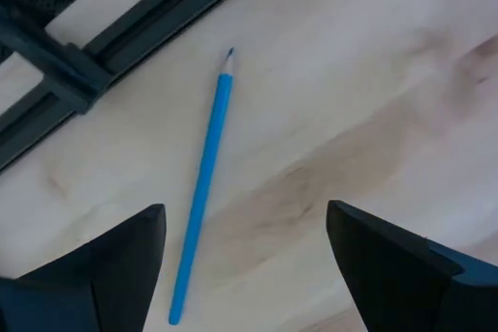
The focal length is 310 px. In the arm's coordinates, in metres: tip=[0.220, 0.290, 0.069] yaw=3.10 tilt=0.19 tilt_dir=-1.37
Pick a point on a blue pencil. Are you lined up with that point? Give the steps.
Blue pencil: at (226, 79)
Where the gripper would land: (239, 172)
Offset right in the image ≈ -0.008 m
Offset up in the image ≈ 0.053 m
Image right, in the arm's axes = (cos(yaw), sin(yaw)) = (cos(3.10), sin(3.10)) = (-0.999, 0.042)
Image up, in the arm's axes = (-sin(yaw), cos(yaw)) = (-0.042, -0.999)
Move = offset right · image right + offset up · image up = -0.008 · (-0.999, 0.042) + 0.053 · (-0.042, -0.999) = (0.006, -0.053) m
Goal = tip + move = (0.220, 0.290) + (0.006, -0.053) = (0.226, 0.237) m
Distance to move = √(0.006² + (-0.053)²) = 0.053 m
Lined up (within 0.02 m)? 0.053 ≥ 0.02, so no
